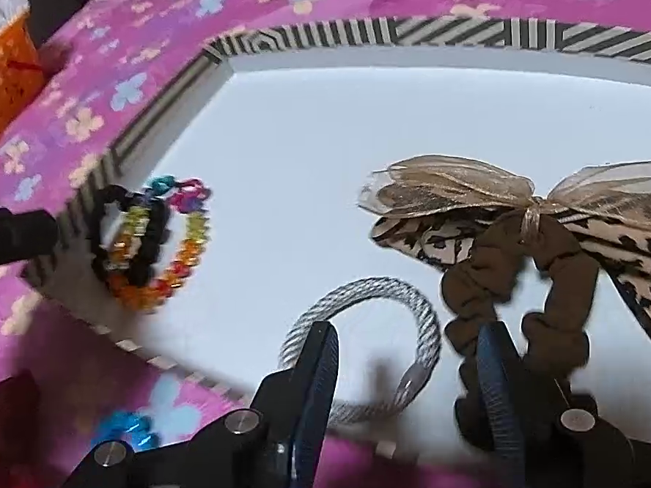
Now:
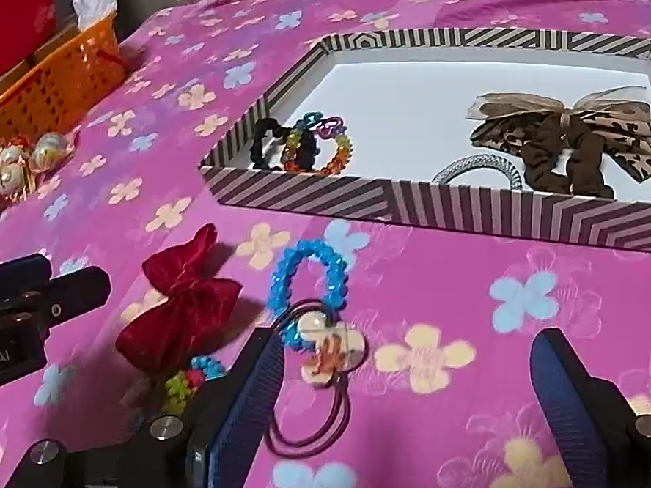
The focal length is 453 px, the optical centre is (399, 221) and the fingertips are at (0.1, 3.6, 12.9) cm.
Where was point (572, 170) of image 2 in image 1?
[531, 336]
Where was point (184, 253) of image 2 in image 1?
[10, 400]
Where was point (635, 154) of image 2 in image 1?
out of view
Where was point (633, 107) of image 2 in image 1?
out of view
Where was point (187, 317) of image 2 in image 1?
out of view
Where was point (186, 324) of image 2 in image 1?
out of view
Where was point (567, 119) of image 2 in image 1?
[536, 220]
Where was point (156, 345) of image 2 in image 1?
out of view
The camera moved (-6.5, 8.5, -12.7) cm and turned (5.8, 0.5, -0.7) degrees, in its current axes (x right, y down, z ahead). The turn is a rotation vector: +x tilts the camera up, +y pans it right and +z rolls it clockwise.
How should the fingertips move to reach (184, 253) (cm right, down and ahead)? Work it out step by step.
In image 1: (10, 400)
Lens distortion: too large to triangulate
Estimated depth ≈ 27.3 cm
Right of the camera ≈ -14.1 cm
Down from the camera ≈ 2.1 cm
From the fingertips = (right, down, depth) − fingertips = (-14.1, 2.1, 27.3) − (0.1, 3.6, 12.9) = (-14.2, -1.5, 14.4) cm
Would the fingertips close on that exact spot? no
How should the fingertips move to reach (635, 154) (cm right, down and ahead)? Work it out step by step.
In image 1: out of view, so can't triangulate
Estimated depth ≈ 27.4 cm
Right of the camera ≈ 15.9 cm
Down from the camera ≈ -4.5 cm
From the fingertips = (right, down, depth) − fingertips = (15.9, -4.5, 27.4) − (0.1, 3.6, 12.9) = (15.8, -8.1, 14.5) cm
Would the fingertips close on that exact spot? no
